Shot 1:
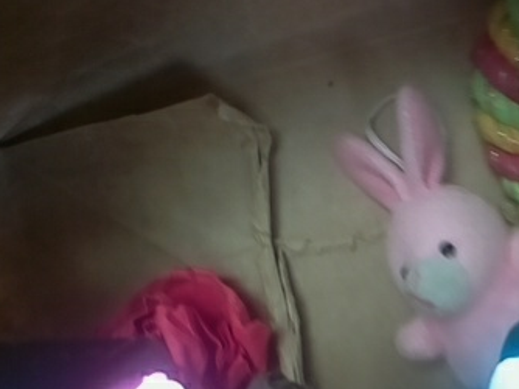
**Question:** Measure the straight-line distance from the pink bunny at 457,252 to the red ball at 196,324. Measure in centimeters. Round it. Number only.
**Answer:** 7

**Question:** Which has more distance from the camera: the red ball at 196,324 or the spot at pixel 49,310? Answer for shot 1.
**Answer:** spot at pixel 49,310

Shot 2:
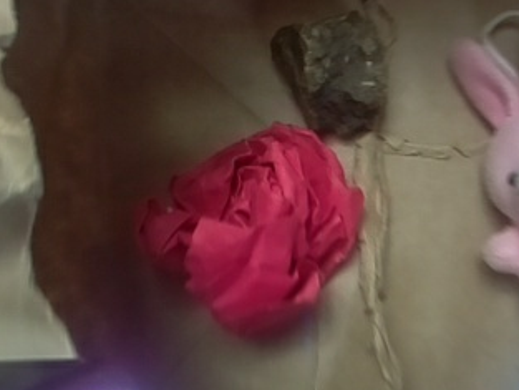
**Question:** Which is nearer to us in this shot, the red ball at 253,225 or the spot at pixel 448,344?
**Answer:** red ball at 253,225

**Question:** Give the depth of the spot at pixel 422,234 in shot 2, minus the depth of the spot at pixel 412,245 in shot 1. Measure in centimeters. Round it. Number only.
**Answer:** 3

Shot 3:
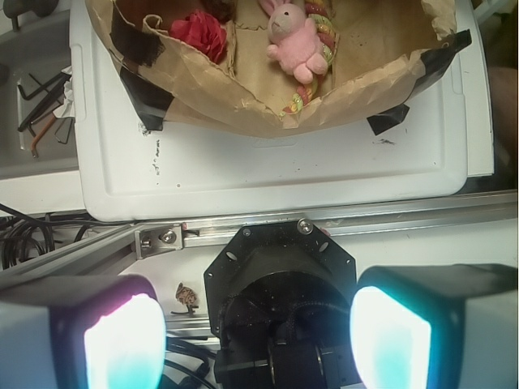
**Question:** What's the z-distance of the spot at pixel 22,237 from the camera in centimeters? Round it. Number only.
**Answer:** 30

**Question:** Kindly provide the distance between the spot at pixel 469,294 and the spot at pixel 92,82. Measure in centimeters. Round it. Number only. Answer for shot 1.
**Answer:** 13

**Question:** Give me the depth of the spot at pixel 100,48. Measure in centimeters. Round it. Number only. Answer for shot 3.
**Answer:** 27

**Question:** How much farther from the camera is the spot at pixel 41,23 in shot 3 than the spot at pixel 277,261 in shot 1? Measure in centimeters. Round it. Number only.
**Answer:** 13

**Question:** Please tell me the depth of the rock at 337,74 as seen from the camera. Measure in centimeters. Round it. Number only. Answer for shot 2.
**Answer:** 15

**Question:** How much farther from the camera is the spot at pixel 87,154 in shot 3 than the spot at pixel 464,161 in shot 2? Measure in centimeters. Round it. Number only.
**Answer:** 11

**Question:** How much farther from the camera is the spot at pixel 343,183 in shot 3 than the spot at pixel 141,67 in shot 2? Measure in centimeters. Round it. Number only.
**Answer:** 10

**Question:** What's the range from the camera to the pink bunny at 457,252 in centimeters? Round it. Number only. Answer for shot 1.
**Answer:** 13

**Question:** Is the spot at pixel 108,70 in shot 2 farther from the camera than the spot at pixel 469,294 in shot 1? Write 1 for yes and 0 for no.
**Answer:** 1

